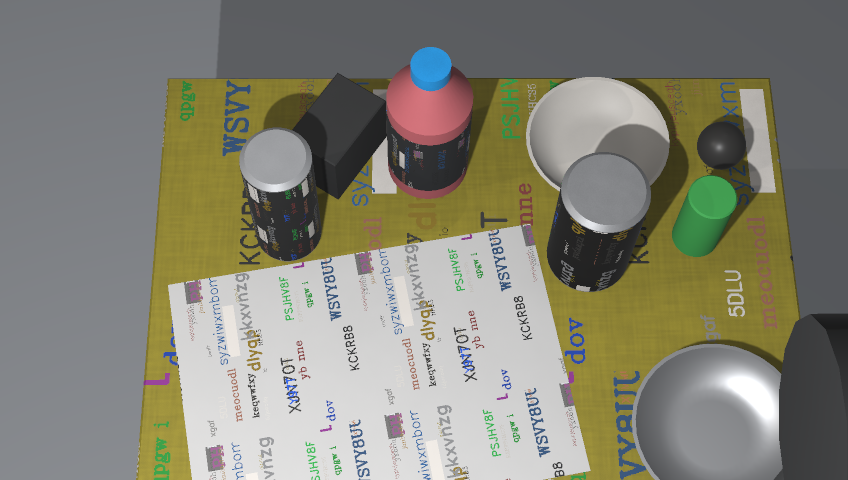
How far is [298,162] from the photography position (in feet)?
3.296

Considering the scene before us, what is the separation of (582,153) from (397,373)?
0.246 metres

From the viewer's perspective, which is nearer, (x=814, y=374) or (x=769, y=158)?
(x=814, y=374)

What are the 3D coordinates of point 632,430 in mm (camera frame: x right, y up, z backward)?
(156, -143, -1037)

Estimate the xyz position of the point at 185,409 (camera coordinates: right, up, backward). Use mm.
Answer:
(-183, -130, -1066)

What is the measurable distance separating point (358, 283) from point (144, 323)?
84.0 centimetres

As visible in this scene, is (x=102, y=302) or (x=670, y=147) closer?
(x=670, y=147)

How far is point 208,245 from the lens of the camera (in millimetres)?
1123

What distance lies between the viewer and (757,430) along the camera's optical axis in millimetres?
1061

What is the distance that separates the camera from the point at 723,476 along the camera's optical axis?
41.17 inches

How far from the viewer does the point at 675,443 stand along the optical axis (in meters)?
1.056

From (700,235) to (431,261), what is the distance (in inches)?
8.44

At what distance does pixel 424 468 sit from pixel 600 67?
1125mm

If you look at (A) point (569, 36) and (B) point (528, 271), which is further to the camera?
(A) point (569, 36)

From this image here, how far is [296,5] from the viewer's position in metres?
2.094

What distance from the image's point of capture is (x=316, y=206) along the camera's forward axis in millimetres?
1070

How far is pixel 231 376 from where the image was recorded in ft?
3.535
